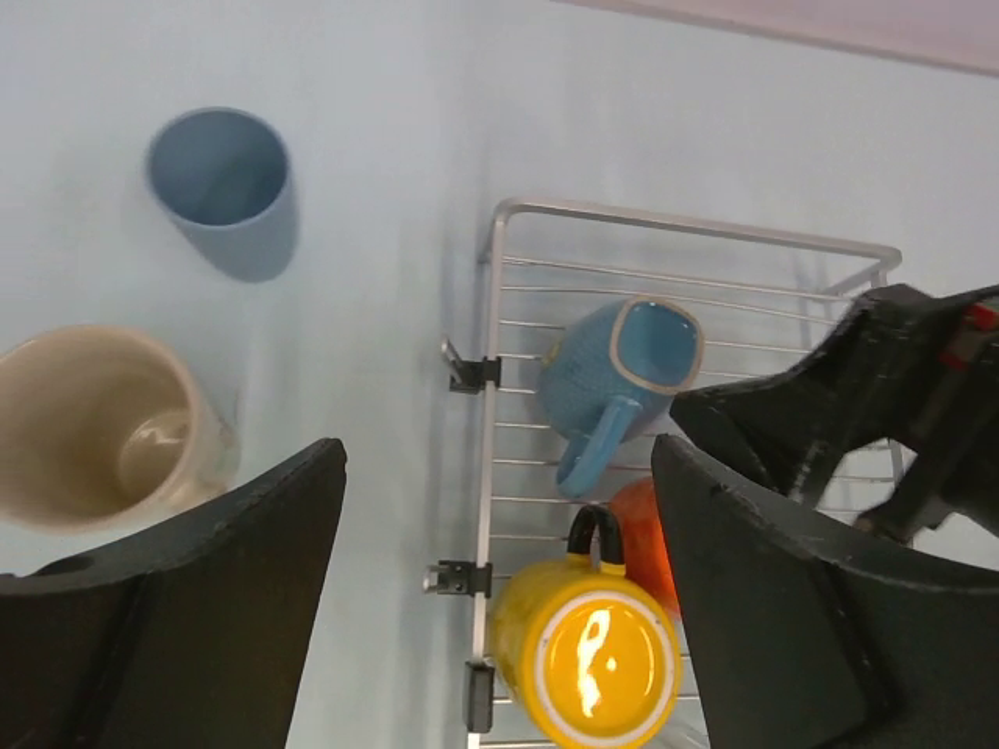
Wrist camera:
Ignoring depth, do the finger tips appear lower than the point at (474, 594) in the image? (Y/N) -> N
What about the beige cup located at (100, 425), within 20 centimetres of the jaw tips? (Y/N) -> N
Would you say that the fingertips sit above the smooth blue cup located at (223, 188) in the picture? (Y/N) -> N
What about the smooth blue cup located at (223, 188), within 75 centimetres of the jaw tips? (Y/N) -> Y
